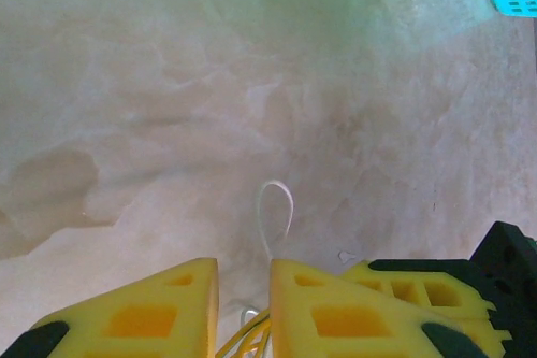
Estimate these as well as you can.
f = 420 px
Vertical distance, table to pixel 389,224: 0.00 metres.
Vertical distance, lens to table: 0.13 metres.
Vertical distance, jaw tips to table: 0.06 metres.
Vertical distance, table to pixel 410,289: 0.06 metres.
